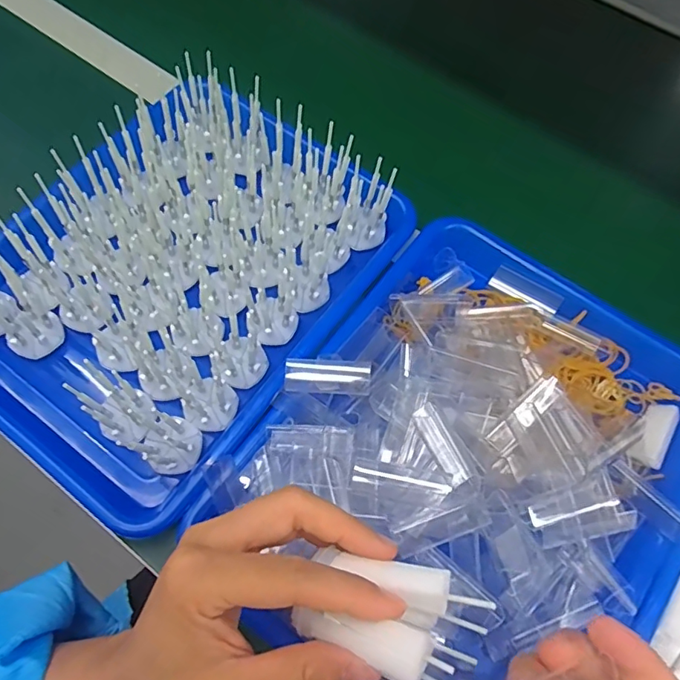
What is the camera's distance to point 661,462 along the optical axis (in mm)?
369

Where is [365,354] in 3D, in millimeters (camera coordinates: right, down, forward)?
(15, 12, 356)

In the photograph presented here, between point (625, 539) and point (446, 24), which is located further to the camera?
point (446, 24)

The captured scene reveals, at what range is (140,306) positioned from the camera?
362 mm

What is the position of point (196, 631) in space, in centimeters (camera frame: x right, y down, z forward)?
(-5.4, 10.9, 17.4)

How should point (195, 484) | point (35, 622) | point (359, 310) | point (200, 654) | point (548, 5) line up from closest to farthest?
point (200, 654) < point (35, 622) < point (195, 484) < point (359, 310) < point (548, 5)

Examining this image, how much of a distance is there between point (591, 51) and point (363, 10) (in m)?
0.575

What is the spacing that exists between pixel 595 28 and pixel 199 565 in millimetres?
1618

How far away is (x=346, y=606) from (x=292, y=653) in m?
0.031

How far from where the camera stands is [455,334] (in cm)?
37.6

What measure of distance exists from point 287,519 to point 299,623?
0.138 ft

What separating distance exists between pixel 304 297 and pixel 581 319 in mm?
209

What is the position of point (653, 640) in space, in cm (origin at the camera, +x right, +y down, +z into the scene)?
(18.3, 17.9, 30.7)

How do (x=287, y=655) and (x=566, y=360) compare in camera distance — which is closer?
(x=287, y=655)

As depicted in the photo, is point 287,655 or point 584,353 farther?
point 584,353

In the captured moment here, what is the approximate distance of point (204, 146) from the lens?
1.401 ft

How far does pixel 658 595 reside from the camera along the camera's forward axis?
0.316 m

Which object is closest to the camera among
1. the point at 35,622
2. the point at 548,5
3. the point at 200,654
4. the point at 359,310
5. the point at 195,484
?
the point at 200,654

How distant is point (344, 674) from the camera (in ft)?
0.596

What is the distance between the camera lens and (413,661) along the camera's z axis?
0.175 metres

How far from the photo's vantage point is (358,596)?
0.183 metres

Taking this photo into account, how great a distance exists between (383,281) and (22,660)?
322 mm

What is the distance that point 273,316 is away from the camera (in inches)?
14.88
